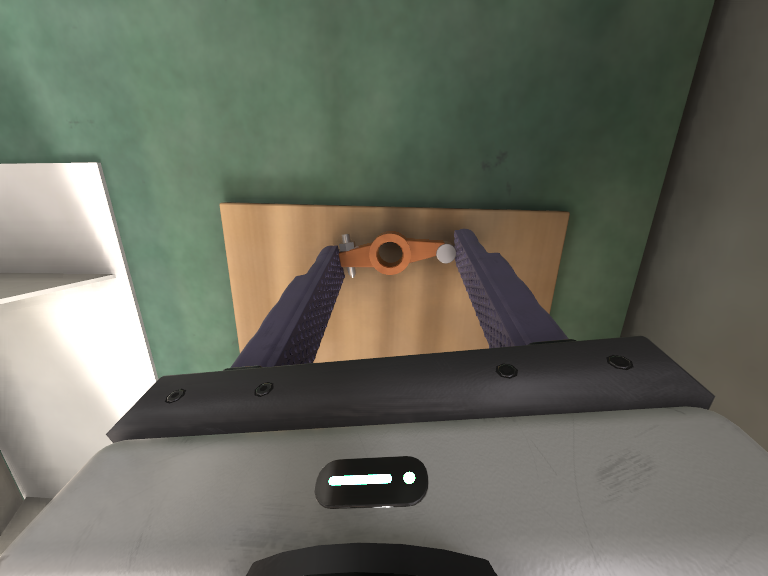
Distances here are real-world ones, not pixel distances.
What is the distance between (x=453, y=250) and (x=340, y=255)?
0.073m

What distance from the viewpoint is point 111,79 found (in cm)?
20.4

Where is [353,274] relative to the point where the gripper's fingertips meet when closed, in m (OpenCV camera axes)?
(-0.030, 0.013, 0.002)

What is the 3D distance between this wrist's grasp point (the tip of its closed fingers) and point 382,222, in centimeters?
2.5

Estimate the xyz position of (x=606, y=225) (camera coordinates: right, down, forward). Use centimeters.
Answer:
(15.3, -4.3, 21.1)

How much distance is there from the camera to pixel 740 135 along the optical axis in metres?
0.163

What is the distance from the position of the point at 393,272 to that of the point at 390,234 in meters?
0.025

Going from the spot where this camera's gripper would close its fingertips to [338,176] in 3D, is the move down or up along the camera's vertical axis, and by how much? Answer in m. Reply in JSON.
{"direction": "up", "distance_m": 0.055}

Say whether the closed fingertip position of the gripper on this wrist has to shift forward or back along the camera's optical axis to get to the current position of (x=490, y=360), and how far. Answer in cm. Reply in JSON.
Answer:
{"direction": "back", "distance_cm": 13.3}

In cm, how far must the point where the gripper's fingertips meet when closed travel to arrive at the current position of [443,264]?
3.6

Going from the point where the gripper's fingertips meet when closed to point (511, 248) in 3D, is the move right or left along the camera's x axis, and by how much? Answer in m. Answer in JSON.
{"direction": "right", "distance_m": 0.079}

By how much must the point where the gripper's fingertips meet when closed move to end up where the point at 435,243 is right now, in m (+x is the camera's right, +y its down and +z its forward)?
(0.024, -0.006, -0.011)

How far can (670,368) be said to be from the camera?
0.064m

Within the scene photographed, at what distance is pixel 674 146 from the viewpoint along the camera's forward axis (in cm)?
20.3

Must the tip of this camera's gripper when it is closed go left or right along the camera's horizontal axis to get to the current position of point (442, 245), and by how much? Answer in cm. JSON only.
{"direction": "right", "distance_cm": 2.8}

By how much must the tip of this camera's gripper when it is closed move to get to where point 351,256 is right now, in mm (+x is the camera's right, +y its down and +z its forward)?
(-30, 2, -5)

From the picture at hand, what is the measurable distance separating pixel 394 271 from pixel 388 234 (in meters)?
0.024

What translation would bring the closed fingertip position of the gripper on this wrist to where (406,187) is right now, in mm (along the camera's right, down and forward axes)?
(7, -47, 5)

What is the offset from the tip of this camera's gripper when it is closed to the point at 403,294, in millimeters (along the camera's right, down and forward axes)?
(6, 27, 20)

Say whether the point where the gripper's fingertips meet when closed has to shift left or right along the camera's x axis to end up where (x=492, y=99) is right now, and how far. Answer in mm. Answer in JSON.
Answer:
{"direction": "right", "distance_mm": 59}
